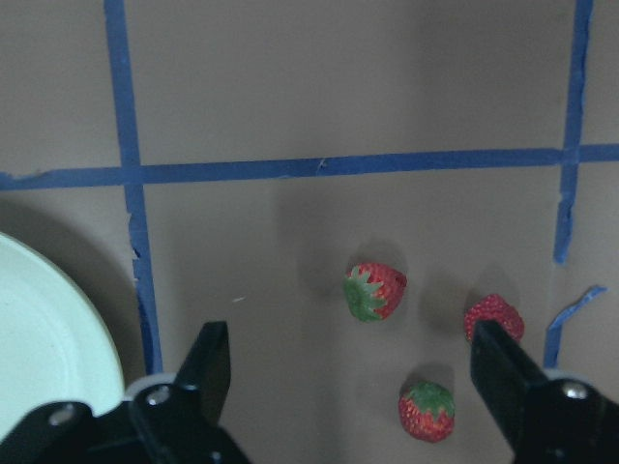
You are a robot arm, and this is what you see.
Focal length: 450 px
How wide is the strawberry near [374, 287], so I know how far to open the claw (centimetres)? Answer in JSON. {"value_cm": 3.0}
